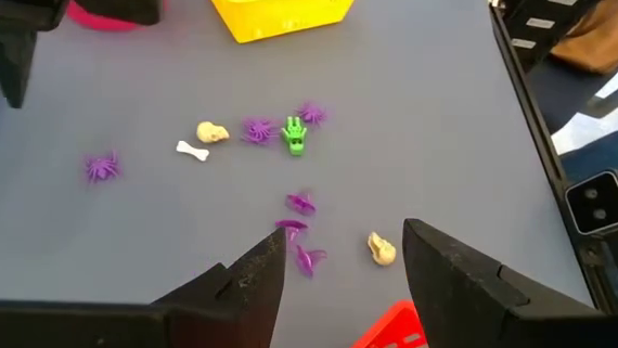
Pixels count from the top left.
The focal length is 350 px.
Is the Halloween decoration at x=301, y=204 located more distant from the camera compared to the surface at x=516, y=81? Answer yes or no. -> no
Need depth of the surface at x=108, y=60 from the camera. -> 31 cm
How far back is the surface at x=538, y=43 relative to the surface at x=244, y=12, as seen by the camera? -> 32 cm
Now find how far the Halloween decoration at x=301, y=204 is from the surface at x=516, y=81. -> 30 cm
